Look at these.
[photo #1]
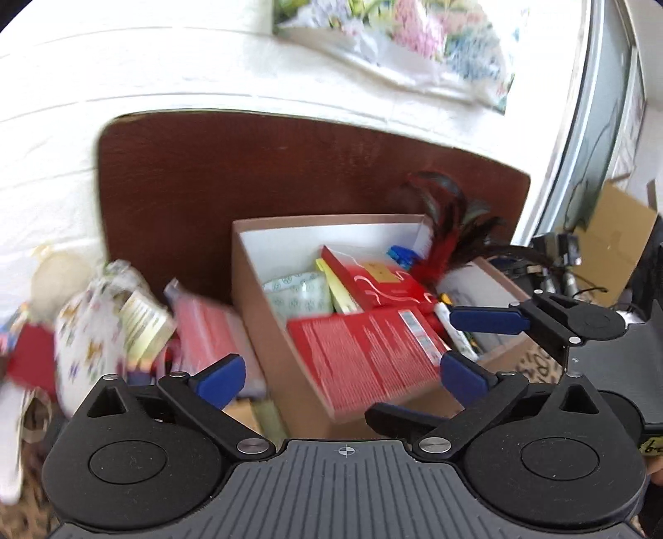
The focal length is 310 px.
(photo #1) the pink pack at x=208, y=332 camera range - 267 mm
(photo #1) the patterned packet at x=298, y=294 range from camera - 333 mm
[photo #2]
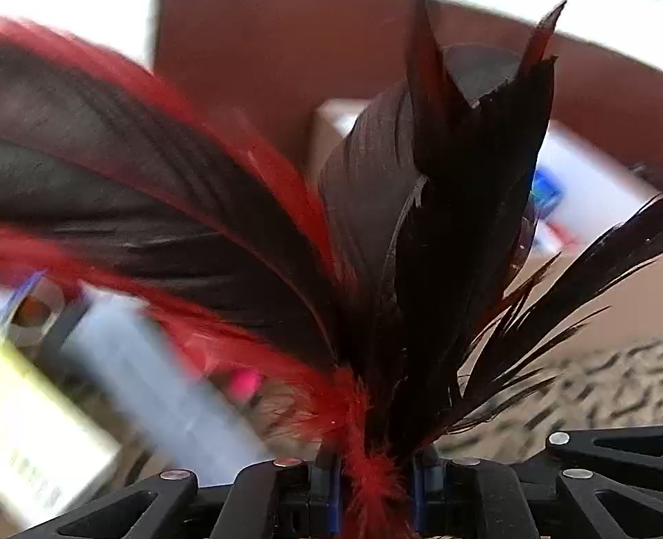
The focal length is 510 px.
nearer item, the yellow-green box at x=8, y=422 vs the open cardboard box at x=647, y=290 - The yellow-green box
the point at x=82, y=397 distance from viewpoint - 291 mm
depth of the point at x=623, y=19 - 610 mm
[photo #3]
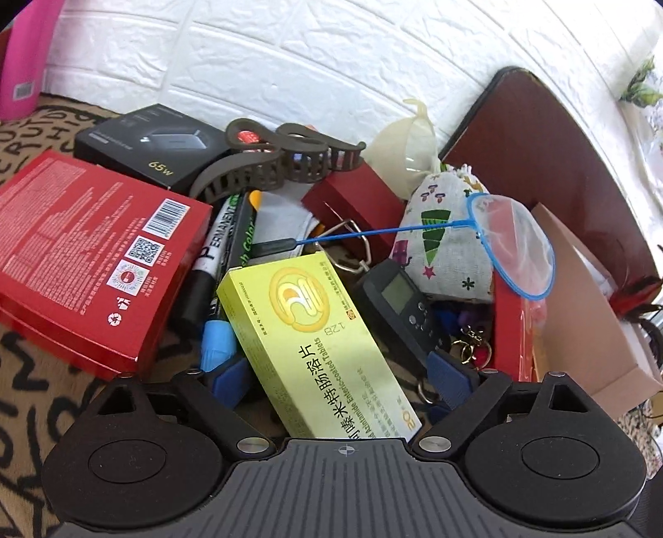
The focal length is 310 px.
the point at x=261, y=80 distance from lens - 266 mm
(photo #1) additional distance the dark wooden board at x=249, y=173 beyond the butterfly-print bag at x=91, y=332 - 143 mm
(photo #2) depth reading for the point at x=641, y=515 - 70 mm
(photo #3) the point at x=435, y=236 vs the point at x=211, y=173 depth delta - 38 mm
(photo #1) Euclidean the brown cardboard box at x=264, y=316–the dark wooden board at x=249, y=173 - 173 mm
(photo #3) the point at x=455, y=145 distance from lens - 320 mm
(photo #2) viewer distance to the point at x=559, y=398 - 351 mm
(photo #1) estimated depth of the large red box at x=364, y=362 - 248 mm
